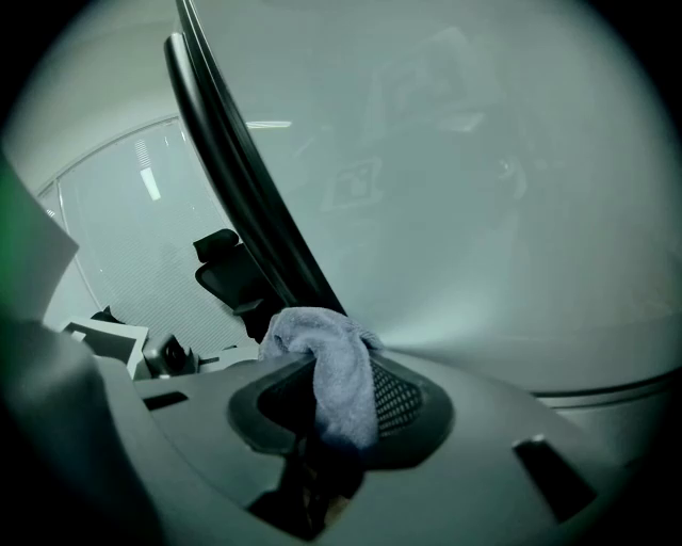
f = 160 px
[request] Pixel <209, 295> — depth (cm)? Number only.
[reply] 95.4
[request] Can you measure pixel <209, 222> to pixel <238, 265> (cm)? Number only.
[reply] 40.2
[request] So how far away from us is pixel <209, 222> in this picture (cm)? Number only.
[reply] 95.8
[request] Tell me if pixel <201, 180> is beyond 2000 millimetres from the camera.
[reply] No
